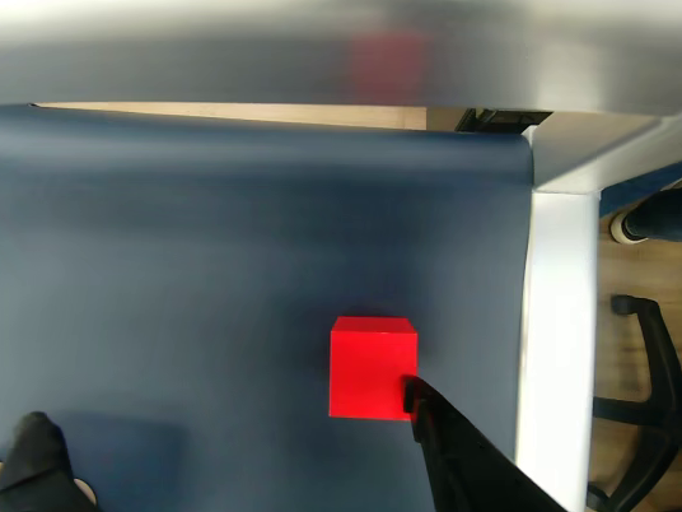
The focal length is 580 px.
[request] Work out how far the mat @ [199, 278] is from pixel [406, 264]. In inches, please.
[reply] 2.8
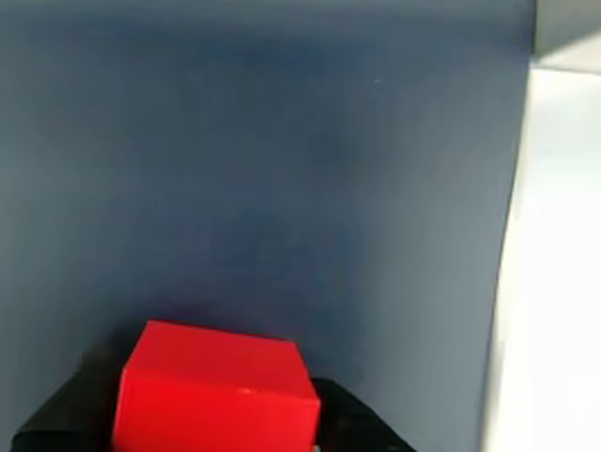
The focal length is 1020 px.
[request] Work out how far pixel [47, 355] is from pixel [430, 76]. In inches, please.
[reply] 3.6
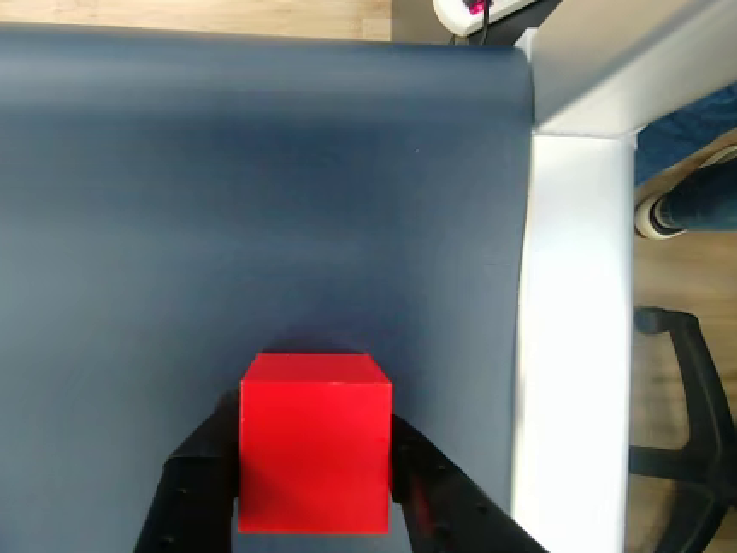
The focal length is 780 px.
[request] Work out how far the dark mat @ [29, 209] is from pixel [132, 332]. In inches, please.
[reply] 1.6
